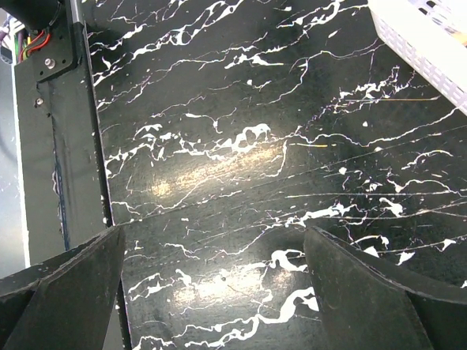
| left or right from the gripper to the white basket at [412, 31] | right |
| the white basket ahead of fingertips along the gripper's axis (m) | 0.123 |
